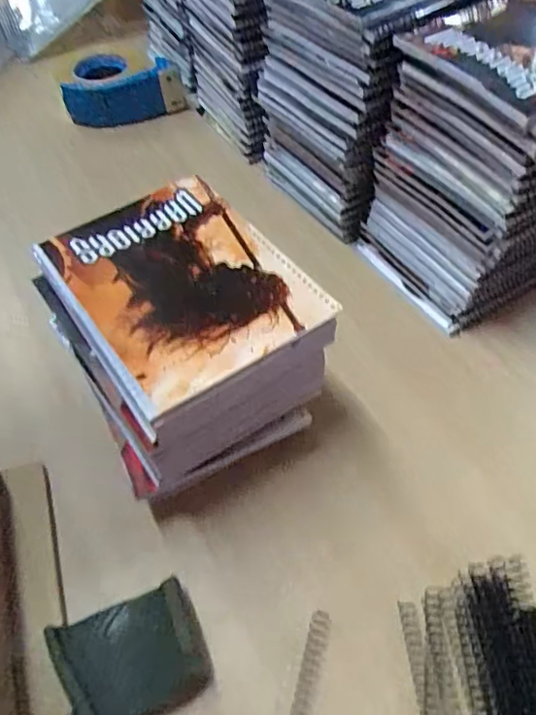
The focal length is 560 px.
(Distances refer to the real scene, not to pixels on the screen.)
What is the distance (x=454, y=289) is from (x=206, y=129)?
1.503ft

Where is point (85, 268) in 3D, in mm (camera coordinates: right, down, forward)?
(-137, -67, 425)

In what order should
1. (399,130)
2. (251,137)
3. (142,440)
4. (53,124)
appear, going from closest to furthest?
(142,440) < (399,130) < (251,137) < (53,124)

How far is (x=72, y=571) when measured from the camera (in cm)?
48.9

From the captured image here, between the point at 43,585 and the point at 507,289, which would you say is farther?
the point at 507,289

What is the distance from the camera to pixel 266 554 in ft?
1.486

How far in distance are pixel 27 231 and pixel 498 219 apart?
0.527 m

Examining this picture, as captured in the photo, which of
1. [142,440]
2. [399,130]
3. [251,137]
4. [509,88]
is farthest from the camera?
[251,137]

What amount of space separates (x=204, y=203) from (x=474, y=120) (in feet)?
0.732

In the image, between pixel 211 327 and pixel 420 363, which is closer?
pixel 211 327

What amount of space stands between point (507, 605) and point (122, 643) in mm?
267

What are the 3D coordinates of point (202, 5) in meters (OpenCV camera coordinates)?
(-0.079, -0.426, 0.682)

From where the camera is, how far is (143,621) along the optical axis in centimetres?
39.3

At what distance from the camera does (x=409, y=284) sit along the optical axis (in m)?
0.598

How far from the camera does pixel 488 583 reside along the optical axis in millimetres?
402

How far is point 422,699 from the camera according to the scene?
380 millimetres

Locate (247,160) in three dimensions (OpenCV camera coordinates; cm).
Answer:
(-2.8, -26.6, 76.2)

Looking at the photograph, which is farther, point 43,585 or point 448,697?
point 43,585

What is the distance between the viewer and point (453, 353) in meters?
0.563

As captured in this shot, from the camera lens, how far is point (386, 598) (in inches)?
16.46

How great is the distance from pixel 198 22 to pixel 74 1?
0.460 m

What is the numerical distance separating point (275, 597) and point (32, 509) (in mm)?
213

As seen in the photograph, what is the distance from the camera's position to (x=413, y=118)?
50.4 cm
